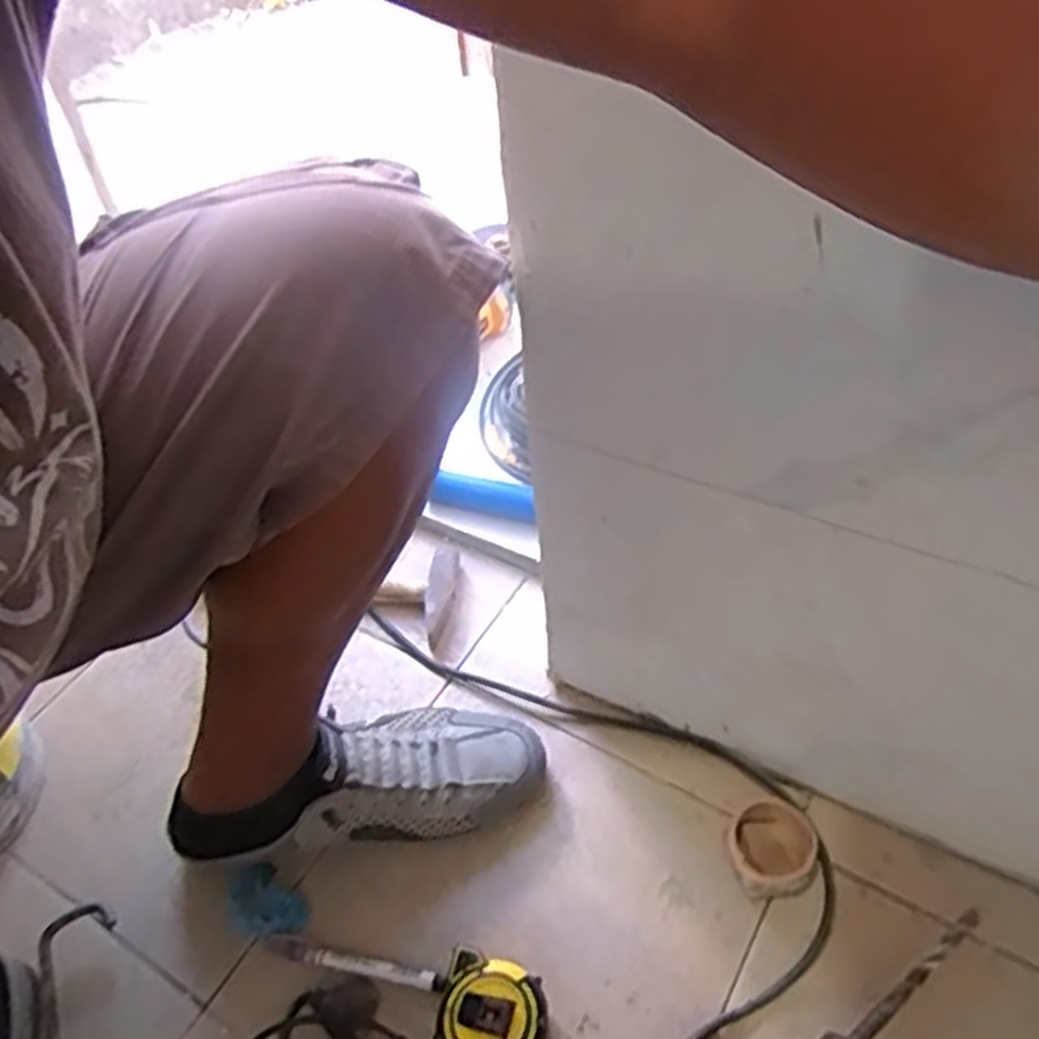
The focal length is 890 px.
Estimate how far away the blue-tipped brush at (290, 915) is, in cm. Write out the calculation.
Opposite edges: (239, 871), (428, 992)
True size parallel to the image plane ~ 15.5 cm
Apparent size = sqrt((428 - 239)**2 + (992 - 871)**2) = 224 px
Distance from the camera = focal length * true size / apparent size = 890 * 15.5 / 224 = 61.6 cm
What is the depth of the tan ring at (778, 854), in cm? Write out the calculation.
Opposite edges: (772, 799), (772, 898)
True size parallel to the image plane ~ 7.0 cm
Apparent size = 898 - 799 = 99 px
Distance from the camera = focal length * true size / apparent size = 890 * 7.0 / 99 = 62.9 cm
